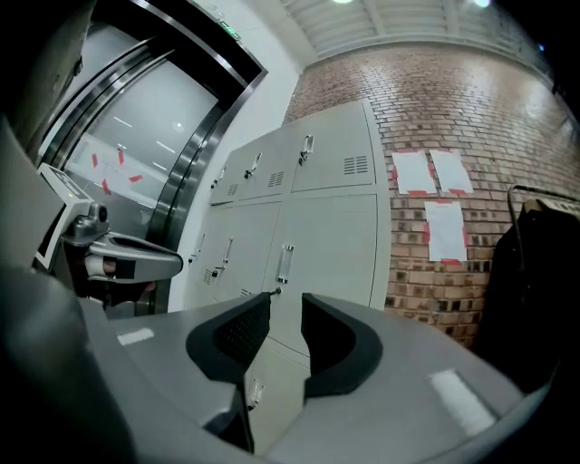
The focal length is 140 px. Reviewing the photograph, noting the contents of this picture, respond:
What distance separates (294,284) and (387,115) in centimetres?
129.6

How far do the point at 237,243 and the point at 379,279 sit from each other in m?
0.49

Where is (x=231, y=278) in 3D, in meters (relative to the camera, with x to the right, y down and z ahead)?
(-0.224, 0.197, 0.487)

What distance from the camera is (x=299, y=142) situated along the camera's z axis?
51.6 centimetres

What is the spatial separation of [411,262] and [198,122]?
5.411 feet

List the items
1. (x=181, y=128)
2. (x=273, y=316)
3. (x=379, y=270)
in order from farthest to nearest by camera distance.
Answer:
(x=181, y=128)
(x=273, y=316)
(x=379, y=270)

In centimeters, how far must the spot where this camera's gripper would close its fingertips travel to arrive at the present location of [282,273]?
28.2

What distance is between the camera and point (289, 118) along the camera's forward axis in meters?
1.40

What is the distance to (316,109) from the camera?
1.19 m

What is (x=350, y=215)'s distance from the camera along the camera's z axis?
322mm

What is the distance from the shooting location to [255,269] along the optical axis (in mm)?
436

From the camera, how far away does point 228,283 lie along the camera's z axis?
1.601ft

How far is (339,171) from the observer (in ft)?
1.23

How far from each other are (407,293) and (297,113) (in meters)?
1.91

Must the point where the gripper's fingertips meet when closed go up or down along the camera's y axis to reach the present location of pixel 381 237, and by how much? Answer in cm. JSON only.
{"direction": "up", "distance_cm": 3.0}

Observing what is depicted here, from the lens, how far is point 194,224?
0.71m

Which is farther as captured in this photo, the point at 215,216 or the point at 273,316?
the point at 215,216

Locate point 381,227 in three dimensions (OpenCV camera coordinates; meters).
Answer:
(0.206, -0.001, 0.272)

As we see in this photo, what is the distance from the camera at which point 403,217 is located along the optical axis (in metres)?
0.55

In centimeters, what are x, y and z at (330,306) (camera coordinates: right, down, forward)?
(2.6, 5.1, 7.9)

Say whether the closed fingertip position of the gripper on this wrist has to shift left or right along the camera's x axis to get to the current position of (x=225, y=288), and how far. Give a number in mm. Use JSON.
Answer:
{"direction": "left", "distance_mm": 251}

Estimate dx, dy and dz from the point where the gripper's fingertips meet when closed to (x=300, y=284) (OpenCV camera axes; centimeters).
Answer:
(3.4, 9.3, 23.0)

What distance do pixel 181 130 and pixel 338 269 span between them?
1.29 metres

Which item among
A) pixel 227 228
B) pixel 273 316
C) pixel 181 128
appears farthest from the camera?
pixel 181 128

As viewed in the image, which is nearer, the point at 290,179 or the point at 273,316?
the point at 273,316

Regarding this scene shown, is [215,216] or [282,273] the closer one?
[282,273]

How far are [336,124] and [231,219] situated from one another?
1.959 ft
